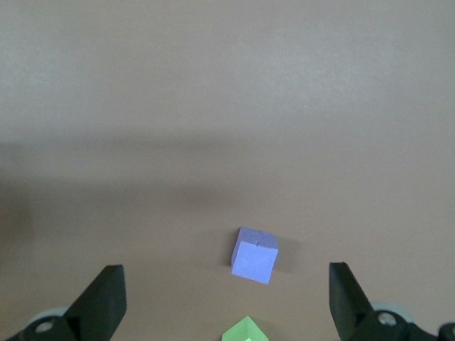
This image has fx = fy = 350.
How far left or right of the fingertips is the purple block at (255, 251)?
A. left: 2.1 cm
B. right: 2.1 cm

B

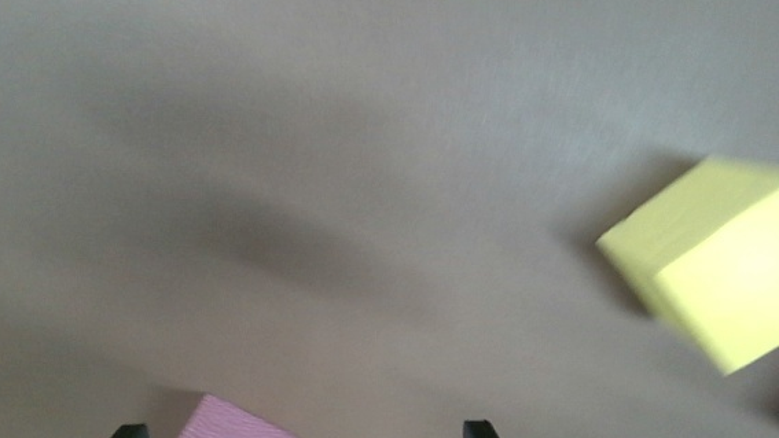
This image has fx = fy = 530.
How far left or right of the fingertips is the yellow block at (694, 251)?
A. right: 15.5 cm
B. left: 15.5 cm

A

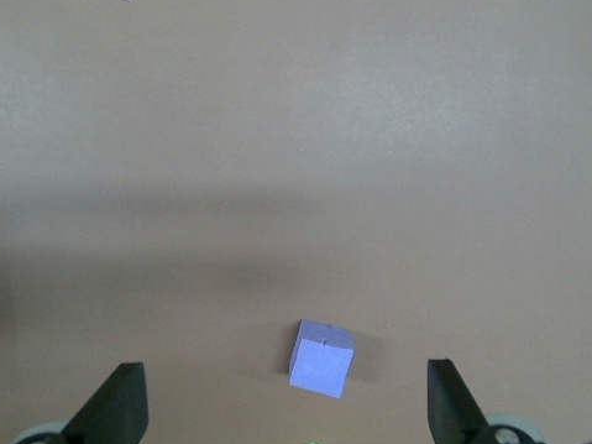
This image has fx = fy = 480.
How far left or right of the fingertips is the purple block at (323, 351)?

right: 1.8 cm

